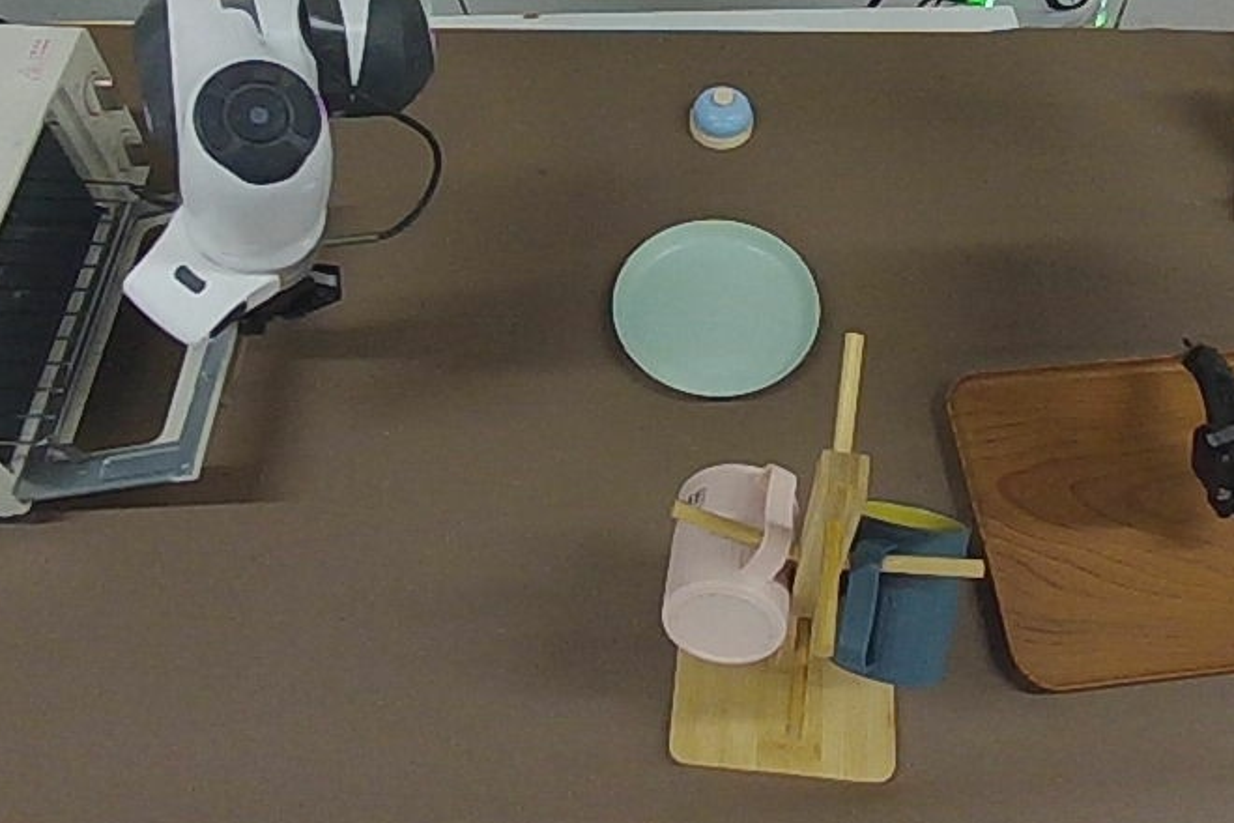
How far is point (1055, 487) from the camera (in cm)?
93.6
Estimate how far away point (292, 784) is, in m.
0.803
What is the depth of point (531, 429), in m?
0.965
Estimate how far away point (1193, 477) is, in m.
0.933
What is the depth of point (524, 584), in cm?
89.0
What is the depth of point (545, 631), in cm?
86.8
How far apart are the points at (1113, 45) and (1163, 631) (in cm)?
63.8
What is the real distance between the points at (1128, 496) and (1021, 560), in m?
0.110
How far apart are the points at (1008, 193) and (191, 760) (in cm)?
84.1
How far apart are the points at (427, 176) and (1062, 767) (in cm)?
74.8
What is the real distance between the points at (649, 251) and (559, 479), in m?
0.233
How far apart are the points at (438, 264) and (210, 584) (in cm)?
33.1
